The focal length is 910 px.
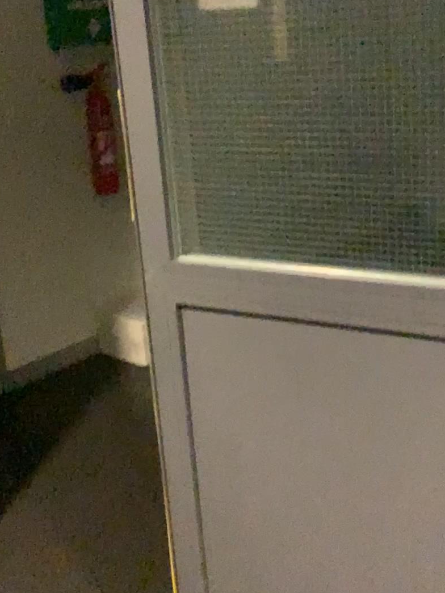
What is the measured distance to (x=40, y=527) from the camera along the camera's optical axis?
2.75 meters

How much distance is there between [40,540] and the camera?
8.81 feet

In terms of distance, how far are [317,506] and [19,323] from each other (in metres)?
2.31

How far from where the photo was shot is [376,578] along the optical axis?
62.2 inches

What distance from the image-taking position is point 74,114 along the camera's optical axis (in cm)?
373

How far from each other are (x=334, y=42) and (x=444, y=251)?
351mm

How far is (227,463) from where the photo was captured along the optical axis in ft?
5.47

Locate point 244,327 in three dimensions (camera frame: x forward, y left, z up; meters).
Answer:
(1.55, -0.04, -0.05)

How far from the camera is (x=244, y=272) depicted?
1510 mm

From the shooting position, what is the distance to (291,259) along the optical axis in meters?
1.48

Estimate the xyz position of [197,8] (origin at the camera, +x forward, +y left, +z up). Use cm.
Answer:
(141, 4, 45)

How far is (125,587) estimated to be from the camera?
244cm

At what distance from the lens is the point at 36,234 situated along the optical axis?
3.67 meters

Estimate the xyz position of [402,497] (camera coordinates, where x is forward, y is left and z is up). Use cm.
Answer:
(150, -29, -33)
